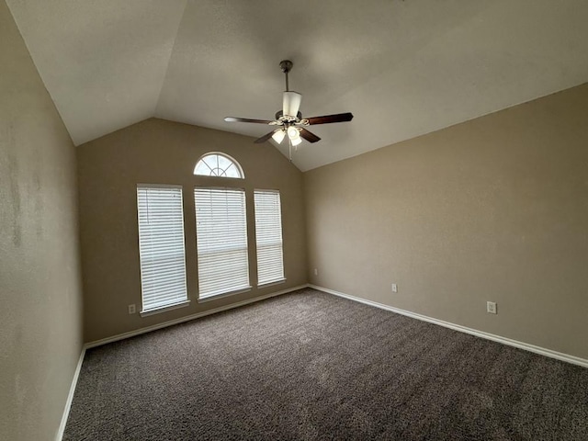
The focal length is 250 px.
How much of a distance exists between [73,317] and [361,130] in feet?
13.1

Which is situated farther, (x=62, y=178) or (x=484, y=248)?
(x=484, y=248)

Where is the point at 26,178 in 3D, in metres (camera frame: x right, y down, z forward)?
(-1.51, -0.24, 1.38)

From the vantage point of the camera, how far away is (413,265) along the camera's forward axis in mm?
3430

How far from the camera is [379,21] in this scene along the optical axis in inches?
75.8

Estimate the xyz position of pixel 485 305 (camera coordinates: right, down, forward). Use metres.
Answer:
(2.19, 0.97, 2.81)

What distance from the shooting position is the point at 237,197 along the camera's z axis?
13.7 ft

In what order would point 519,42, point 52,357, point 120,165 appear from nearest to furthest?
1. point 52,357
2. point 519,42
3. point 120,165

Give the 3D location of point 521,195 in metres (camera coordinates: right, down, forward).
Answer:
(2.34, -0.26, 2.53)

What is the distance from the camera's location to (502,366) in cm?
227

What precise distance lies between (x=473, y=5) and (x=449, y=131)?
144cm

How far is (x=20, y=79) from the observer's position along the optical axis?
136 cm

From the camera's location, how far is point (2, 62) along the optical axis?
113cm

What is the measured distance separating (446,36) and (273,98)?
1829 millimetres

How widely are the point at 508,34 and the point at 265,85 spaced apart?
221 cm

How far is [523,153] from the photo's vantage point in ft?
8.20

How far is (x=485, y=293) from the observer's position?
2811mm

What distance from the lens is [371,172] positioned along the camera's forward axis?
3.88 m

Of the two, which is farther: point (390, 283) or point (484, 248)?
point (390, 283)

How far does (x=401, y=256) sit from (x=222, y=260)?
9.04 feet

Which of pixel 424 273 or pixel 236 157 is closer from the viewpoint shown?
pixel 424 273

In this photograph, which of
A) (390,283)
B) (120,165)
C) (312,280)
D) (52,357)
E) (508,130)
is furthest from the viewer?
(312,280)

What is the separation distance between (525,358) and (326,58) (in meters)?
3.46
